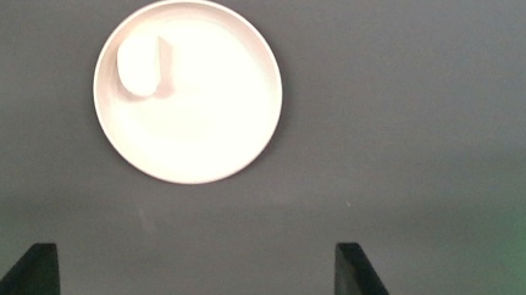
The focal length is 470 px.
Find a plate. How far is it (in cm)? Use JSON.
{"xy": [198, 118], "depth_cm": 51.7}
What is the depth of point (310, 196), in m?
0.537
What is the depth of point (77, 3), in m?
0.499
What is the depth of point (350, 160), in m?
0.526
